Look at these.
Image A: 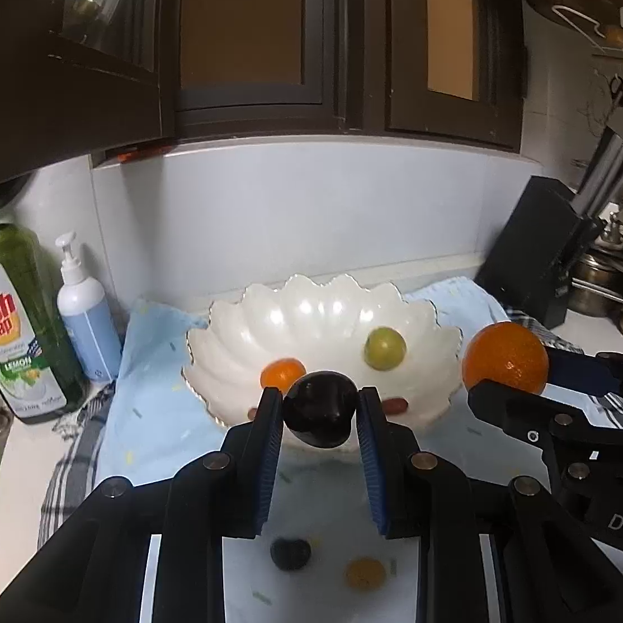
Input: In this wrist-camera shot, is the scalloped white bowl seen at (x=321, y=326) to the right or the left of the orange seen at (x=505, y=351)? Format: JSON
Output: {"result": "left"}
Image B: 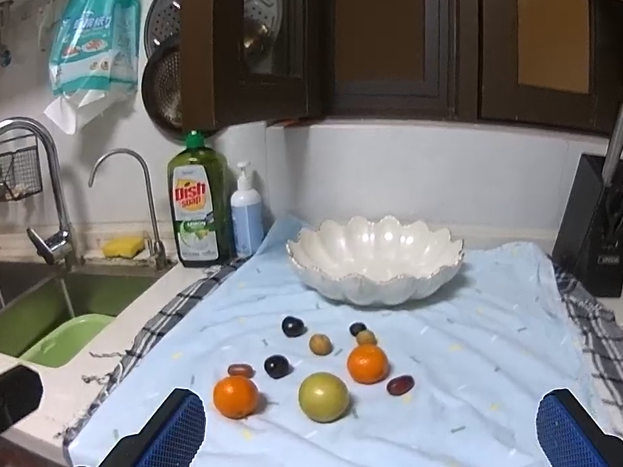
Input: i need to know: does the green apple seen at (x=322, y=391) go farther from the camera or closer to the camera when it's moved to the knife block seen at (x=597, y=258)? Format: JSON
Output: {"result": "farther"}
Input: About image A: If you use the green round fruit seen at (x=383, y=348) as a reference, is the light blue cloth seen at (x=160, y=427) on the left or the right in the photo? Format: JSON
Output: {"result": "left"}
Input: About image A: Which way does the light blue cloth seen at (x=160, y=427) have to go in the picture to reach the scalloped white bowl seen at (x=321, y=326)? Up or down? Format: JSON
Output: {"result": "up"}
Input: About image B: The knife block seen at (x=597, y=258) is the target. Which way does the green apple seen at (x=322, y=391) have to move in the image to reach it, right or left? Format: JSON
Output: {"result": "right"}
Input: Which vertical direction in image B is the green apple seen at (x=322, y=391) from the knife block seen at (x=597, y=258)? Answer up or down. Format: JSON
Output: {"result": "down"}
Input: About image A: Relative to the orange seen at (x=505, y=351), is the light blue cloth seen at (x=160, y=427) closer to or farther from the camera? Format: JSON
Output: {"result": "farther"}
